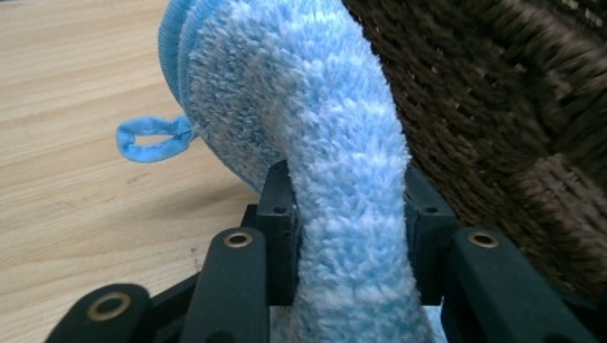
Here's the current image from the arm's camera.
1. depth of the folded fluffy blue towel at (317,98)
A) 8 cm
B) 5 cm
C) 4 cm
A) 8 cm
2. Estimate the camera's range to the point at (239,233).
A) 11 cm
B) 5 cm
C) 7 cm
C) 7 cm
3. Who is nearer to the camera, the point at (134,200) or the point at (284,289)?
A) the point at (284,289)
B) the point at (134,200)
A) the point at (284,289)
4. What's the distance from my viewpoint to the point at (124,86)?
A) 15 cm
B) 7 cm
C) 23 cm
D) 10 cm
C) 23 cm
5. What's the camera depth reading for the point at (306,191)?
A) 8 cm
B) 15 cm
A) 8 cm
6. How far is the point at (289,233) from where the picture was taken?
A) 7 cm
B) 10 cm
A) 7 cm
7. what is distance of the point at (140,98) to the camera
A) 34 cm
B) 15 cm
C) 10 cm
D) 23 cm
D) 23 cm
